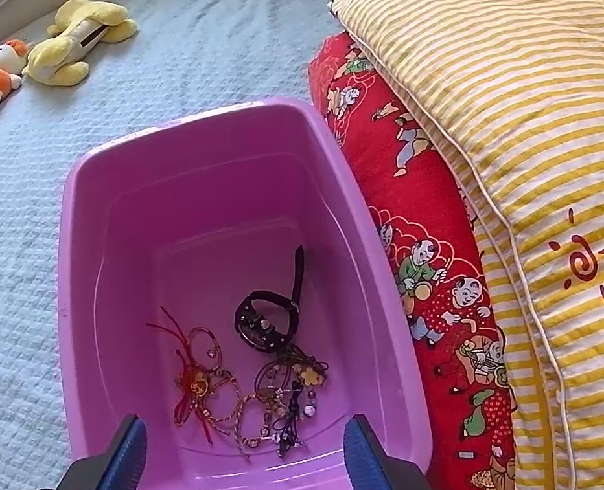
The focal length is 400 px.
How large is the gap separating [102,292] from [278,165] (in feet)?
0.74

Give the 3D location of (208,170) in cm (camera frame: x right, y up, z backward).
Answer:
(-9.8, 8.3, -41.8)

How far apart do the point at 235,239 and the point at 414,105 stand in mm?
287

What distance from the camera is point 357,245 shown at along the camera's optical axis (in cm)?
31.6

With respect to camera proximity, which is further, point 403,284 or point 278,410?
point 278,410

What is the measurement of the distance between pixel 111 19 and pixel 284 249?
2.160 ft

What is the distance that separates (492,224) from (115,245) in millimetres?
359

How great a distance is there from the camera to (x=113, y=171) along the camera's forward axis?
1.219ft

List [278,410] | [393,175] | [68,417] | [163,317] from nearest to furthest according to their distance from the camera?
1. [68,417]
2. [393,175]
3. [278,410]
4. [163,317]

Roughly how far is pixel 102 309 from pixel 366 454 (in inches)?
12.23

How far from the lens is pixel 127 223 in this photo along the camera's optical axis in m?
0.42

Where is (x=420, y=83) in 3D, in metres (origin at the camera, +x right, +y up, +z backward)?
(0.086, 0.119, -0.263)

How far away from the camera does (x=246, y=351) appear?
44.2cm

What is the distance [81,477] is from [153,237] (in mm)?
430

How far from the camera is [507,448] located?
0.711 feet

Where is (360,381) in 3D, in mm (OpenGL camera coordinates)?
(59, -131, -372)

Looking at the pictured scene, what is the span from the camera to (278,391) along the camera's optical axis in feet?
1.35

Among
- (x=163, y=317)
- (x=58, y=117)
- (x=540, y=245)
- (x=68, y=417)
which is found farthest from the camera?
(x=58, y=117)

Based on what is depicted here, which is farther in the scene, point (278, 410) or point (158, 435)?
point (278, 410)

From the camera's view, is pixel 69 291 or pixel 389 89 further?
pixel 389 89

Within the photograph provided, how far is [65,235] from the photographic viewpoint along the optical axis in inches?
12.19

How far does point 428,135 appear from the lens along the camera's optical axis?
0.30 metres

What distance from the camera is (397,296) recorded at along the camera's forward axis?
0.28 meters
